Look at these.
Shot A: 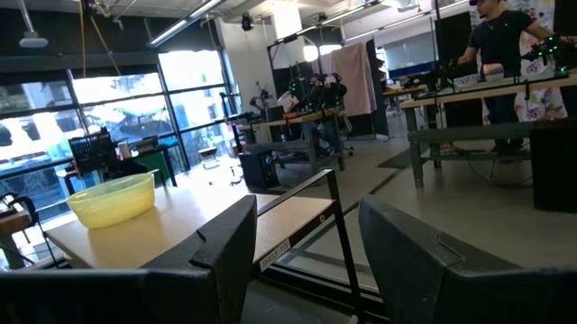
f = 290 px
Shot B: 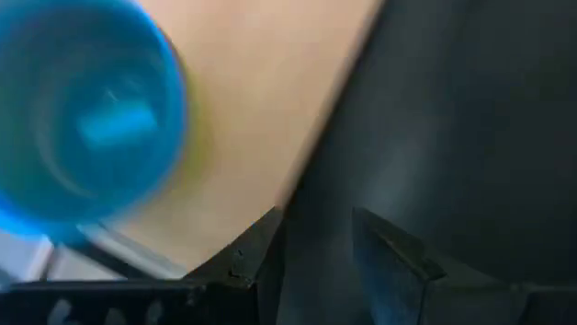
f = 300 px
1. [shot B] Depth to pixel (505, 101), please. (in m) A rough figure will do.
0.2 m
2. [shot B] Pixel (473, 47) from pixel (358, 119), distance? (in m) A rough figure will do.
0.1 m
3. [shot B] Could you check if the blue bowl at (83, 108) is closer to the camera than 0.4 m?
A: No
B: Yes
B: Yes
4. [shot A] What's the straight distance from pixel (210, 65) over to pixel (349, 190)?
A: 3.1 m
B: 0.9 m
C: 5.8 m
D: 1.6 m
A: 3.1 m
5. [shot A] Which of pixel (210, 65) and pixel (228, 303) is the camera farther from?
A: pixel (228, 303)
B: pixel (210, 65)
B: pixel (210, 65)
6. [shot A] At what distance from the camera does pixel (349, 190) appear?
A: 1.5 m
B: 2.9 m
B: 2.9 m
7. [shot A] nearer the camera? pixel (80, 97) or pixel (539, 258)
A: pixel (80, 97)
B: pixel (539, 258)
B: pixel (539, 258)
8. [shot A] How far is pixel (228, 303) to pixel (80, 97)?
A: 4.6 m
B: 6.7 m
A: 4.6 m
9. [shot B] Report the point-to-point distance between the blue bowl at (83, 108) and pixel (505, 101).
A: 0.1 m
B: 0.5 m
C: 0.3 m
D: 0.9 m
C: 0.3 m
